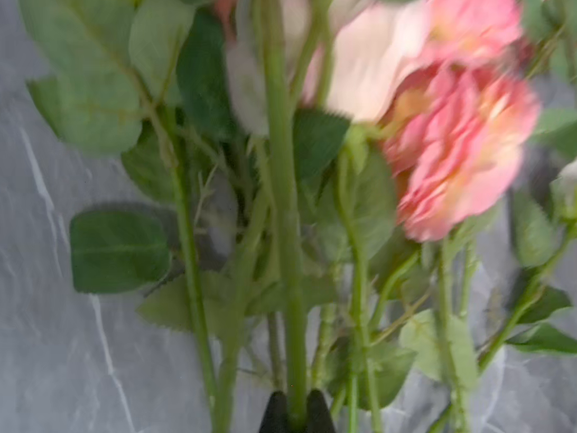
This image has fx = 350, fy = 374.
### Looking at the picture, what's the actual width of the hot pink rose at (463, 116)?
Around 5.5 cm

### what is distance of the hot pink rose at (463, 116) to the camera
Around 13.6 cm

